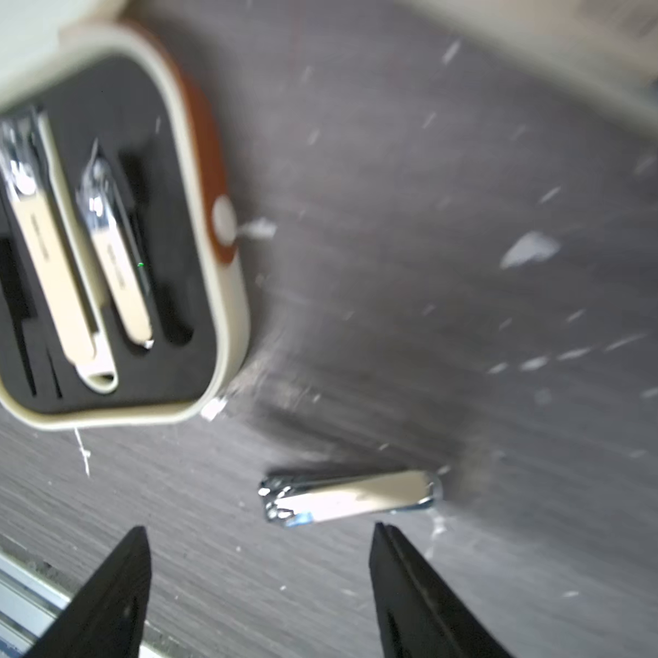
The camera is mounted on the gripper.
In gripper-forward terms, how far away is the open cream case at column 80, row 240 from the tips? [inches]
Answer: 2.2in
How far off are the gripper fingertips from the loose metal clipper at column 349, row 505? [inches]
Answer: 1.5in
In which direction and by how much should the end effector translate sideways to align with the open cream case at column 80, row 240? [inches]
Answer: 2.5in to the left
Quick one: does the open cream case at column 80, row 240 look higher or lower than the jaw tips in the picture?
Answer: higher
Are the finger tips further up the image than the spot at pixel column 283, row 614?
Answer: yes
